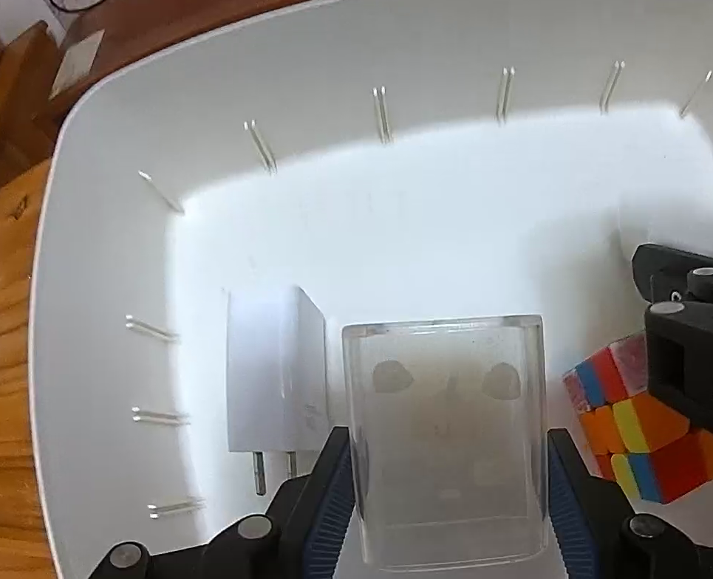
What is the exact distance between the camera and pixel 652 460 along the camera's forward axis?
103 mm

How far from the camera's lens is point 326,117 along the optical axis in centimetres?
19.6

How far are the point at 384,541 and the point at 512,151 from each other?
0.177m

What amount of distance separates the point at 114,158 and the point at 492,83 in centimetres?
17.0

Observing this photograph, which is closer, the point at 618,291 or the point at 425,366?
the point at 425,366

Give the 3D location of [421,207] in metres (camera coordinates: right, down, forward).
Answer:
(0.028, -0.037, 0.199)

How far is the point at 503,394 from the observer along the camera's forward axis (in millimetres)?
105

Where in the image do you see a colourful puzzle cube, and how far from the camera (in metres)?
(637,429), 0.108 metres

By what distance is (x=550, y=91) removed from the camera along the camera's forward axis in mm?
192

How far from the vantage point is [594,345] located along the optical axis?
0.549 ft

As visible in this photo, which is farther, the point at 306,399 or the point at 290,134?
the point at 290,134

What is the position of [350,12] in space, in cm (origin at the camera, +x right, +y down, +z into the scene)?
(-0.7, -10.2, 14.6)

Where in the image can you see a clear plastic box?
(449, 435)

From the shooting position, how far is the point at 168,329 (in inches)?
7.78

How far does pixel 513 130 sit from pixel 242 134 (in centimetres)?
12.9

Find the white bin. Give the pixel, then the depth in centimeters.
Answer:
(313, 243), 20.2 centimeters

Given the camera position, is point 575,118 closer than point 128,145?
No

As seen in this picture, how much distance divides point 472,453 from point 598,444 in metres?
0.071

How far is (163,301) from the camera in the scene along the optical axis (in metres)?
0.200

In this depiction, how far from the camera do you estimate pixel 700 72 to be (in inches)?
6.54

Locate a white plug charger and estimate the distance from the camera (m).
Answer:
[275,377], 0.141 m
